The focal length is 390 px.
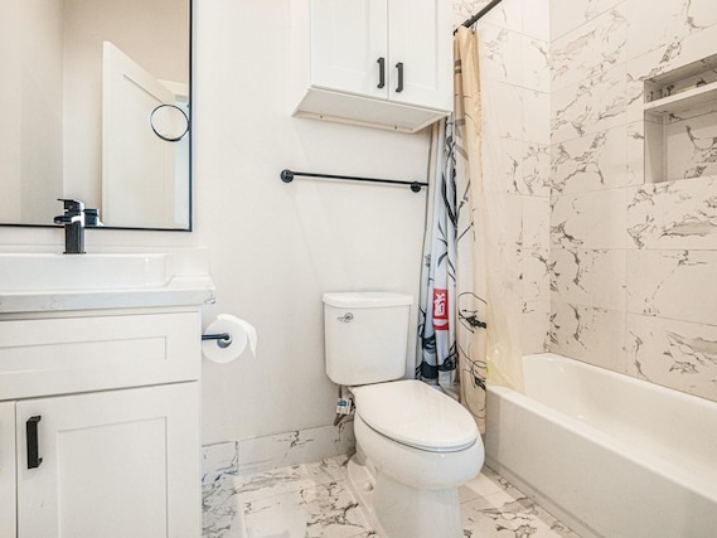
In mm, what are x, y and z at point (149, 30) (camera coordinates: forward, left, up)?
(1443, 771, 879)

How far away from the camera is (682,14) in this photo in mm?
1548

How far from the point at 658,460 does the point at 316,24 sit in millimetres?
1816

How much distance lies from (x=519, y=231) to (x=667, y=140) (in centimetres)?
73

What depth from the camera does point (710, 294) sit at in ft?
4.82

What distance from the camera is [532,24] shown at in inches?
81.5

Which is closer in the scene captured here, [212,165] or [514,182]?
[212,165]

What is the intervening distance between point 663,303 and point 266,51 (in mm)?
1987

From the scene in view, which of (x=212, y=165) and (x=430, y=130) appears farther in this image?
(x=430, y=130)

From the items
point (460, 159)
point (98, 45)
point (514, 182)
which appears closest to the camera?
point (98, 45)

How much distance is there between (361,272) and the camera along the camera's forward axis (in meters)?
1.80

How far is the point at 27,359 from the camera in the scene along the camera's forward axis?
0.85 m

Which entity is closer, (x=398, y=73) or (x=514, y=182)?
(x=398, y=73)

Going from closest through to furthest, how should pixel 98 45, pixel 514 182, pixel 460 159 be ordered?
pixel 98 45, pixel 460 159, pixel 514 182

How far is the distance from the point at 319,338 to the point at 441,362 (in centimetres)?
57

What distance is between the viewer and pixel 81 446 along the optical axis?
2.90 feet

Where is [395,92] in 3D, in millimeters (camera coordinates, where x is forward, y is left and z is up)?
(1508, -143, 688)

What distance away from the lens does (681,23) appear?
155 cm

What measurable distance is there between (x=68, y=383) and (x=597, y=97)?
7.74 ft

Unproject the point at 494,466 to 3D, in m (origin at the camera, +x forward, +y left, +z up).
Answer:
(1.72, -0.61, -0.88)

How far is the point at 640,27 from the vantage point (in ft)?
5.59

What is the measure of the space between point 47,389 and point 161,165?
0.90 m

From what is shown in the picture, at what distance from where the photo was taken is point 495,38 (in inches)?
77.9
